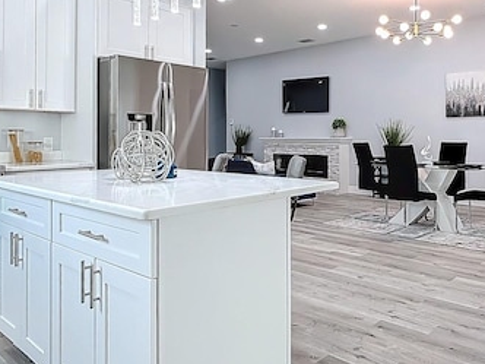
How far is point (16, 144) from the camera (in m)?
3.660
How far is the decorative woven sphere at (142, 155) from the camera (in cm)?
201.8
